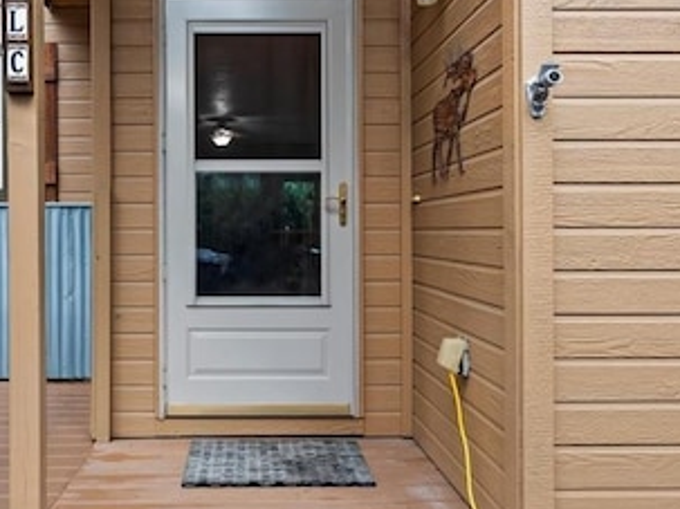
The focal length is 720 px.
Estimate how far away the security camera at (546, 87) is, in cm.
196.7
